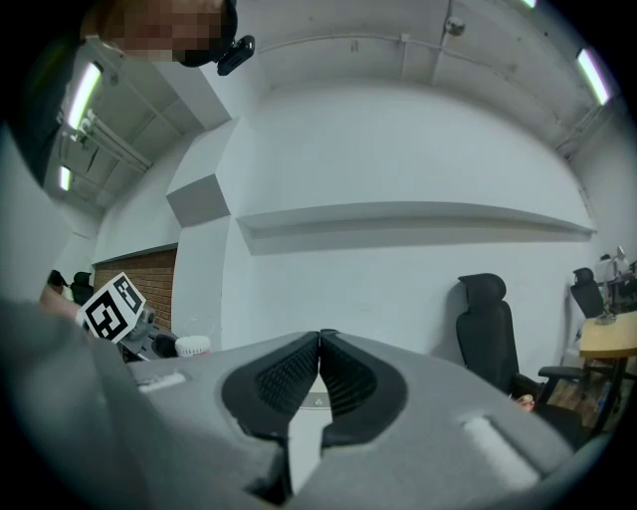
The distance between the camera and the spot at pixel x=234, y=138 comes out to 632 mm.
The camera sees the spot at pixel x=405, y=215 at a depth of 692 mm.
The spot at pixel x=204, y=233 is at a depth of 655 mm.
Of the spot at pixel x=256, y=287 and the spot at pixel x=225, y=223, nearest the camera position is the spot at pixel x=225, y=223.
Looking through the camera, the spot at pixel x=423, y=295 is about 616 mm away.
